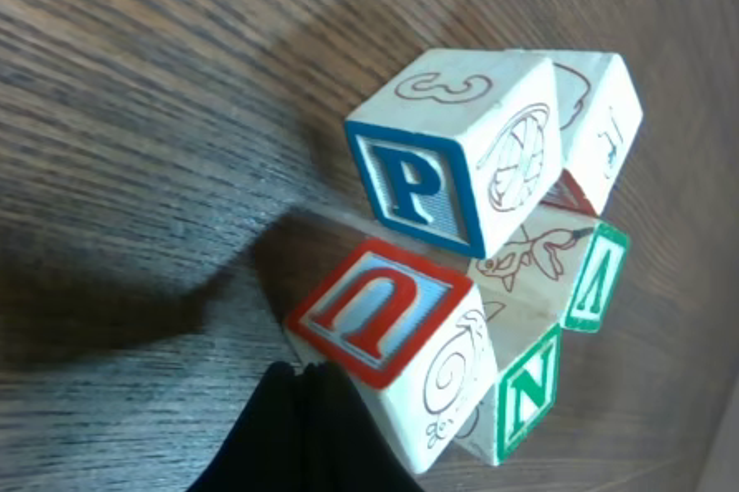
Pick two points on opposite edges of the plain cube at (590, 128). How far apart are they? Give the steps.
Actual size ≈ 4.0 cm
Edge pixels: (583, 52), (598, 214)
Size in the image = sqrt((598 - 583)^2 + (214 - 52)^2) = 163 px
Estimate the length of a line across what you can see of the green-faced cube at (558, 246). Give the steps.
Actual size ≈ 2.6 cm
Edge pixels: (532, 302), (575, 213)
Size in the image = sqrt((575 - 532)^2 + (302 - 213)^2) = 99 px
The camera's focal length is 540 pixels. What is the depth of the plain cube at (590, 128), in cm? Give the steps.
Depth = focal length * actual size / size in the image = 540 * 4.0 / 163 = 13.3 cm
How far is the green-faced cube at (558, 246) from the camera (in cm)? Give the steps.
Depth = focal length * actual size / size in the image = 540 * 2.6 / 99 = 14.2 cm
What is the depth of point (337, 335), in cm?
10.3
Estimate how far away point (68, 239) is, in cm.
8.0
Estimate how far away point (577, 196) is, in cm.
13.0
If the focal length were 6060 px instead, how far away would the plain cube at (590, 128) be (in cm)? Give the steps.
Depth = focal length * actual size / size in the image = 6060 * 4.0 / 163 = 148.7 cm
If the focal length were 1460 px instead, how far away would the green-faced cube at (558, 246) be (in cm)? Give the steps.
Depth = focal length * actual size / size in the image = 1460 * 2.6 / 99 = 38.3 cm
